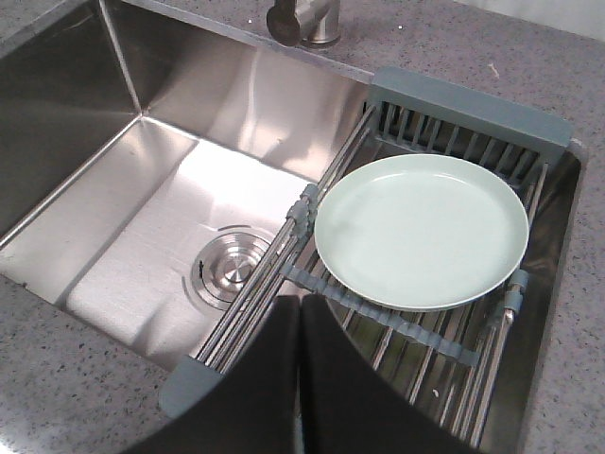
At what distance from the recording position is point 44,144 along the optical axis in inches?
23.94

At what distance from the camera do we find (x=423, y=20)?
543mm

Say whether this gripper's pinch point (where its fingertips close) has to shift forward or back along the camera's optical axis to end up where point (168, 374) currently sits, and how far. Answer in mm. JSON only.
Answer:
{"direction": "forward", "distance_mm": 184}

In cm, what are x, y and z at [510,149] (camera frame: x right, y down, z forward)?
(20.1, -6.3, 45.5)

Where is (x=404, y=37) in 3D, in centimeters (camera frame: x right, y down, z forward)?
(11.3, -19.8, 52.5)

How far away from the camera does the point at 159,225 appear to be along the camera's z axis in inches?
24.59

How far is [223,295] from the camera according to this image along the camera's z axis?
0.570 metres

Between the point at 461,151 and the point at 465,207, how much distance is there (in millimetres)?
75

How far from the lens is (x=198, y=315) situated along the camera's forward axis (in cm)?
55.6

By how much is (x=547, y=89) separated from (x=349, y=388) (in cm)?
48.6

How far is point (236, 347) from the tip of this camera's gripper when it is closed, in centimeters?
25.9

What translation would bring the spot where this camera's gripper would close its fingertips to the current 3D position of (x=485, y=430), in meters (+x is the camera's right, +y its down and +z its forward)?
(0.117, 0.108, 0.184)

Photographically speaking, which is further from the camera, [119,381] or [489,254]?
[489,254]

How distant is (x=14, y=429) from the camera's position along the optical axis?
0.931ft

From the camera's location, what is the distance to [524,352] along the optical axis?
1.061 feet

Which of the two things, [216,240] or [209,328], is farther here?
[216,240]

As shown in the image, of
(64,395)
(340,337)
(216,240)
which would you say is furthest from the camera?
(216,240)

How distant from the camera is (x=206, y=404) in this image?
0.232 ft

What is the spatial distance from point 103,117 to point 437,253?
51.0 cm

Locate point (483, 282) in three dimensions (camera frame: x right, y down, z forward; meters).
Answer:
(0.144, 0.053, 0.375)

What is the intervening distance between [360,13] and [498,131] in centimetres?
22.2

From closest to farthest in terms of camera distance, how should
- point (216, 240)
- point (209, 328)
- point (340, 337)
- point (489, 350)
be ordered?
1. point (340, 337)
2. point (489, 350)
3. point (209, 328)
4. point (216, 240)

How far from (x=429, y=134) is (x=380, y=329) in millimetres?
209

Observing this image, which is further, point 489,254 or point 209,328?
point 209,328

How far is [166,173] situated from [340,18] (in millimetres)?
317

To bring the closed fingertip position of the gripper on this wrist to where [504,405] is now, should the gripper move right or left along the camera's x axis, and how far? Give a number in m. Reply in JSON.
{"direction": "right", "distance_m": 0.130}

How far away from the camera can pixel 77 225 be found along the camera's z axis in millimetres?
622
